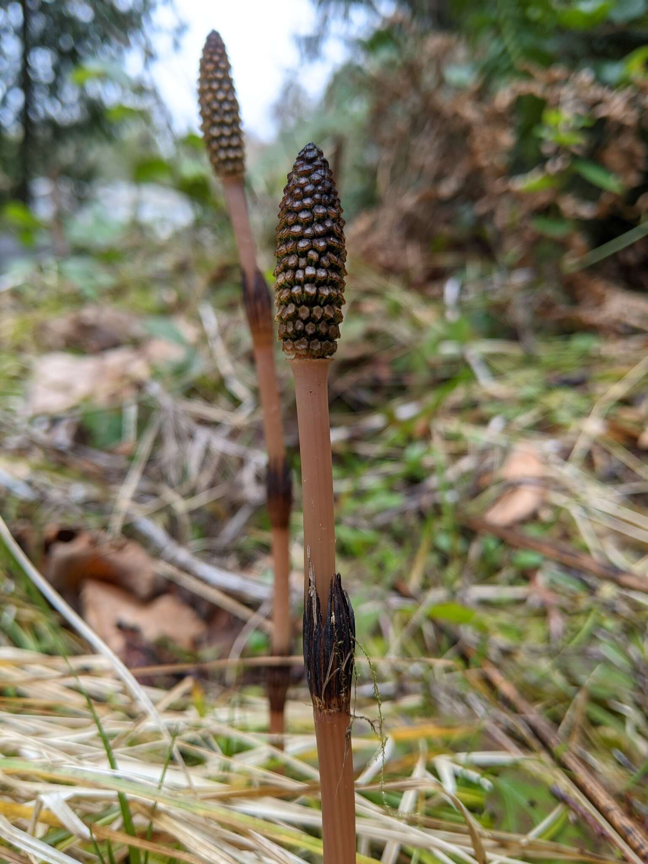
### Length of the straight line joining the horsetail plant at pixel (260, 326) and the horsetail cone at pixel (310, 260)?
Roughly 4.0 centimetres in a straight line.

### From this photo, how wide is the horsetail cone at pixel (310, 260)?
Looks like 0.8 centimetres.

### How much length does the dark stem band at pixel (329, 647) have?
Roughly 1.7 centimetres at its longest.

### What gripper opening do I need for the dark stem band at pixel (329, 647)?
Something like 0.6 centimetres.

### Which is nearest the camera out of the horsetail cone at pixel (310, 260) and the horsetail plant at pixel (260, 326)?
It's the horsetail cone.

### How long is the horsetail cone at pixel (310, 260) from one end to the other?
It comes to about 2.6 centimetres.

